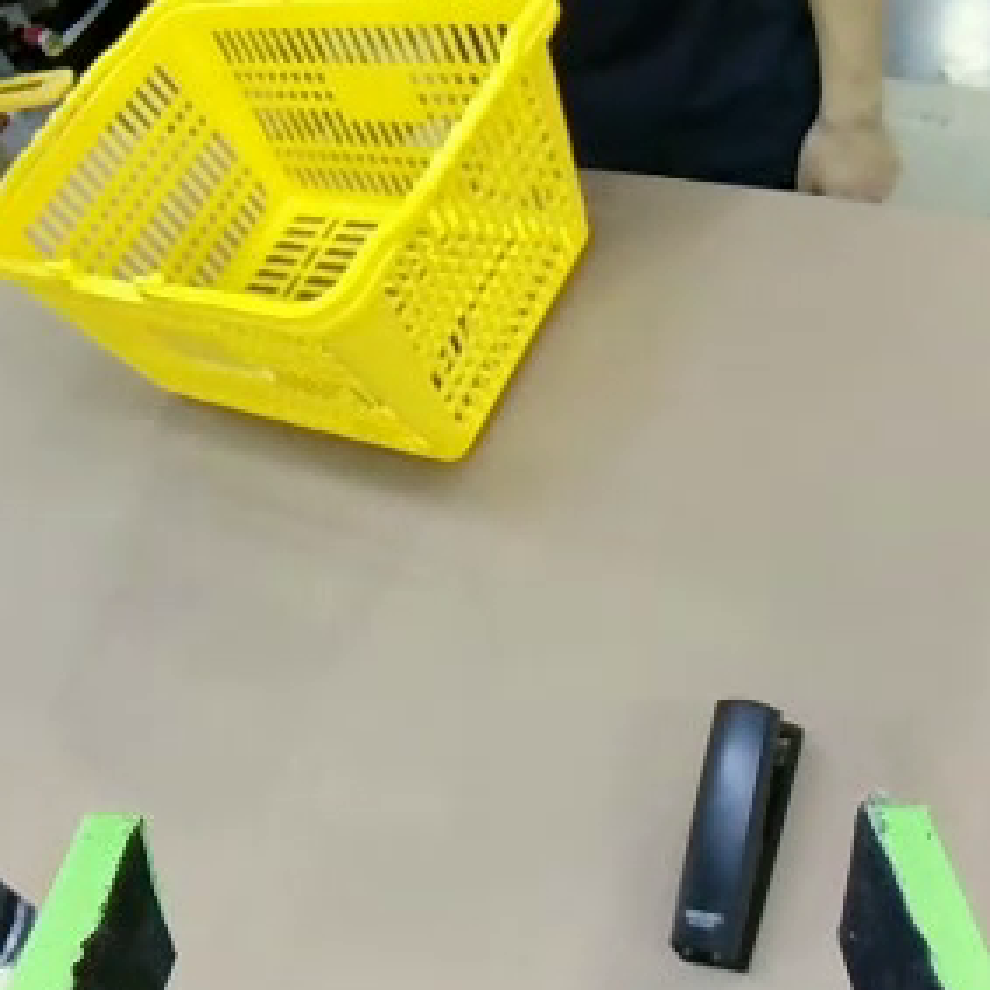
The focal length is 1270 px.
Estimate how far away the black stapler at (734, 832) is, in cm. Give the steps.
Physical size ~ 11.7 cm
Edge pixels: (705, 964), (763, 705)
Size in pixels = sqrt((763 - 705)**2 + (964 - 705)**2) = 265 px
Distance from the camera = focal length * physical size / size in pixels = 1270 * 11.7 / 265 = 56.1 cm
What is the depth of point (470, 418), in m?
0.742
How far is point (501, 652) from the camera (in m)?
0.674
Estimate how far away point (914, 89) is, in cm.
208.3
